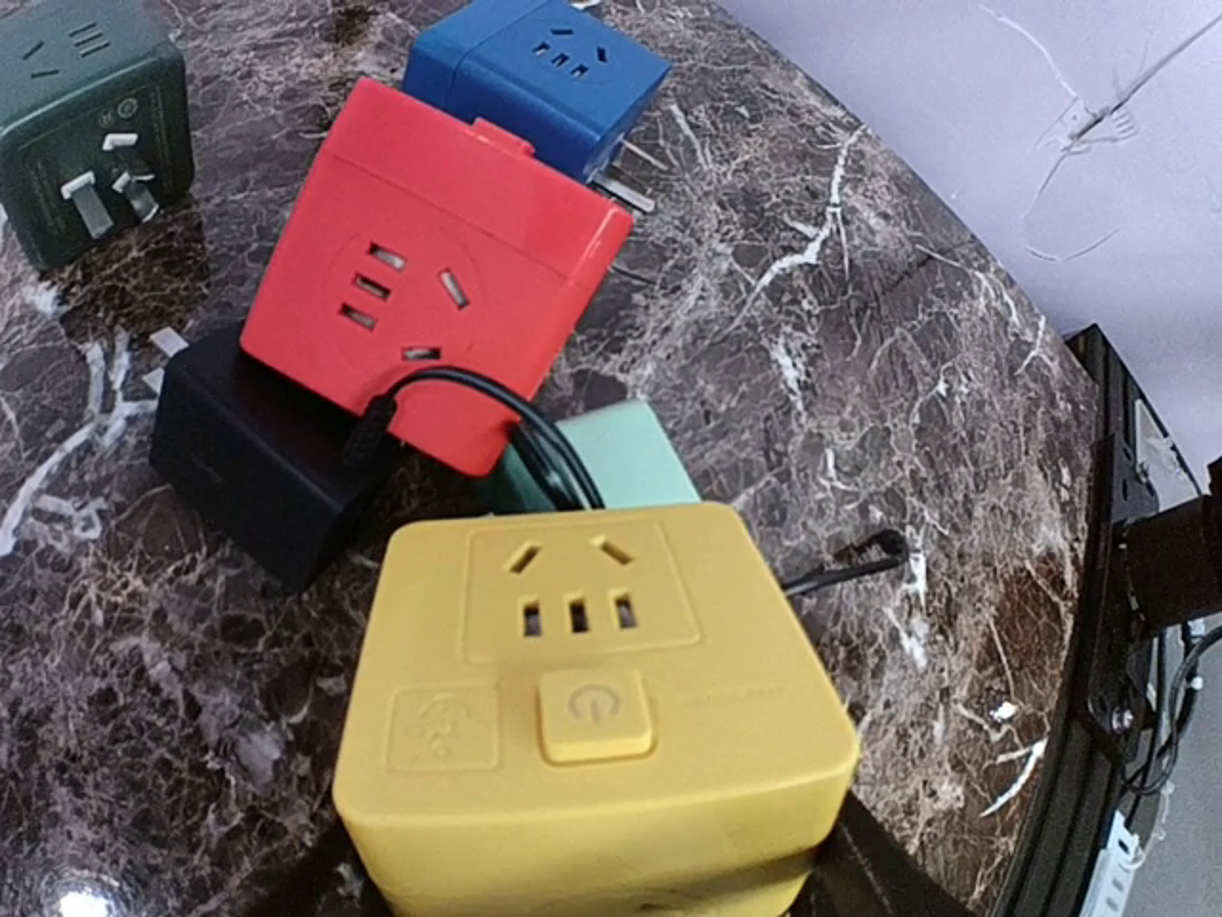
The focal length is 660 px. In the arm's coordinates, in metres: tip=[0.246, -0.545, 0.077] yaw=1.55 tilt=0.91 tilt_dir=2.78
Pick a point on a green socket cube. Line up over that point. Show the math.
Green socket cube: pixel (96, 128)
Spot straight below the gripper: (610, 808)
Error right in the image ≈ -0.128 m
Error up in the image ≈ 0.133 m
Image right, in the arm's axes = (cos(yaw), sin(yaw)) = (cos(1.55), sin(1.55)) = (0.021, 1.000)
Image up, in the arm's axes = (-sin(yaw), cos(yaw)) = (-1.000, 0.021)
Move = error right × image right + error up × image up = -0.128 × (0.021, 1.000) + 0.133 × (-1.000, 0.021) = (-0.136, -0.125) m
New position = tip + move = (0.246, -0.545) + (-0.136, -0.125) = (0.110, -0.670) m
Length of the move = √((-0.136)² + (-0.125)²) = 0.185 m
Lined up before moving (within 0.02 m)? 0.185 ≥ 0.02, so no
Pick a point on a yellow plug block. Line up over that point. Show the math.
Yellow plug block: pixel (600, 726)
Spot straight below the gripper: (610, 808)
Error right in the image ≈ -0.014 m
Error up in the image ≈ 0.013 m
Image right, in the arm's axes = (cos(yaw), sin(yaw)) = (cos(1.55), sin(1.55)) = (0.021, 1.000)
Image up, in the arm's axes = (-sin(yaw), cos(yaw)) = (-1.000, 0.021)
Move = error right × image right + error up × image up = -0.014 × (0.021, 1.000) + 0.013 × (-1.000, 0.021) = (-0.013, -0.014) m
New position = tip + move = (0.246, -0.545) + (-0.013, -0.014) = (0.233, -0.559) m
Length of the move = √((-0.013)² + (-0.014)²) = 0.019 m
Lined up before moving (within 0.02 m)? 0.019 < 0.02, so yes
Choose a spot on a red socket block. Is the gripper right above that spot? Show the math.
Red socket block: pixel (434, 247)
Spot straight below the gripper: (610, 808)
Error right in the image ≈ -0.036 m
Error up in the image ≈ 0.092 m
Image right, in the arm's axes = (cos(yaw), sin(yaw)) = (cos(1.55), sin(1.55)) = (0.021, 1.000)
Image up, in the arm's axes = (-sin(yaw), cos(yaw)) = (-1.000, 0.021)
Move = error right × image right + error up × image up = -0.036 × (0.021, 1.000) + 0.092 × (-1.000, 0.021) = (-0.093, -0.034) m
New position = tip + move = (0.246, -0.545) + (-0.093, -0.034) = (0.153, -0.579) m
Length of the move = √((-0.093)² + (-0.034)²) = 0.099 m
Lined up (within 0.02 m)? 0.099 ≥ 0.02, so no
